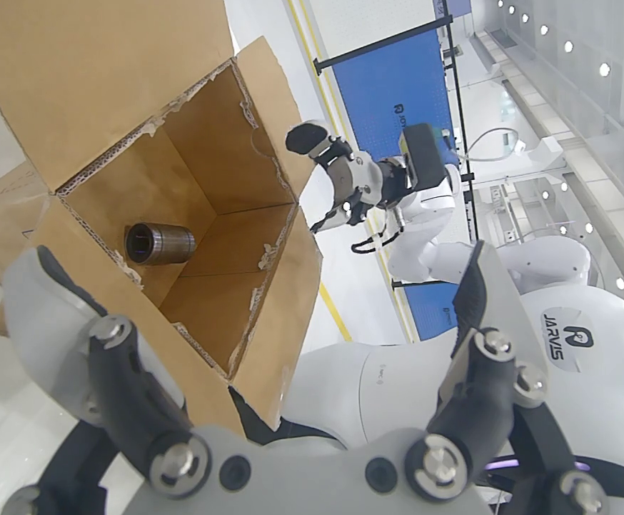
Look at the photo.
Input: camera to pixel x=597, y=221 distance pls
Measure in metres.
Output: Roughly 5.254 m.
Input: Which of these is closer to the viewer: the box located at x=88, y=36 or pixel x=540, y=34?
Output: The box located at x=88, y=36 is closest.
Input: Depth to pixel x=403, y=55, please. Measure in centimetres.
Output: I'd say 261.9 cm.
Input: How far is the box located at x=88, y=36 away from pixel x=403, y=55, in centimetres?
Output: Somewhere around 297.9 cm.
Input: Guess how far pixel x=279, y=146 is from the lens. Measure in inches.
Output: I'd say 19.6 in.
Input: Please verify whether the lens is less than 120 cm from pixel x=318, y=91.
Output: no
